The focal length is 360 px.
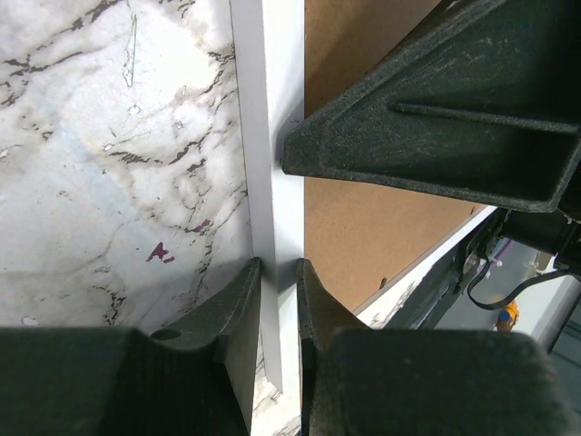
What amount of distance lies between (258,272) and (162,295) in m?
0.035

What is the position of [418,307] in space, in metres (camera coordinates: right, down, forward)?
(0.120, 0.082, 0.341)

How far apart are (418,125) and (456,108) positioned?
11 mm

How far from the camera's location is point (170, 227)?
117 mm

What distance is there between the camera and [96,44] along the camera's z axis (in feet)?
0.271

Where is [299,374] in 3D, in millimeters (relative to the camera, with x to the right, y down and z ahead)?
(3, 83, 194)

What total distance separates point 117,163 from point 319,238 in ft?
0.310

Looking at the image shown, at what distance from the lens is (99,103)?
88 millimetres

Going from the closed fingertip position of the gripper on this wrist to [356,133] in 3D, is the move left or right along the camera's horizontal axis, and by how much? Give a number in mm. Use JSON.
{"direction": "right", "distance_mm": 25}

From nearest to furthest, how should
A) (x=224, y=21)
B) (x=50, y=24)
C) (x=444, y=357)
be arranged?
(x=444, y=357) < (x=50, y=24) < (x=224, y=21)

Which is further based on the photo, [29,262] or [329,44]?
[329,44]

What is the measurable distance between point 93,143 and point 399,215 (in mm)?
171

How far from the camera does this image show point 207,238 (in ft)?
0.425

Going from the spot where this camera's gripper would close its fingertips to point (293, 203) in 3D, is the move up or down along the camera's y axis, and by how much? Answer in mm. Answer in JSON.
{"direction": "up", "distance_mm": 26}

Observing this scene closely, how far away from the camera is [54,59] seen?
0.078 m

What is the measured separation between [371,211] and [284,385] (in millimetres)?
103

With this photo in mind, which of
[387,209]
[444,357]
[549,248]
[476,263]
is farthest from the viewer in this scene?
[476,263]

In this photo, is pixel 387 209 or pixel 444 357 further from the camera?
pixel 387 209

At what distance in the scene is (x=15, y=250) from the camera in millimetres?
88

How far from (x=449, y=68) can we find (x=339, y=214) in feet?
0.283

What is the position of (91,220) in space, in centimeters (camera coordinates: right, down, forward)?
(-5.6, -0.1, 9.8)

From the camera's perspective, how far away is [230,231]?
0.445 ft

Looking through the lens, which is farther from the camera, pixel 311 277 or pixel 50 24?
pixel 311 277

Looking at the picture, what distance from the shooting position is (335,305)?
0.307 ft

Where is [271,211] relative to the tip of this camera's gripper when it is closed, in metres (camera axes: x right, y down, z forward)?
(-0.001, -0.023, -0.022)

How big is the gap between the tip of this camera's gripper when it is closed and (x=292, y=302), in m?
0.021

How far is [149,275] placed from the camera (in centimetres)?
11.9
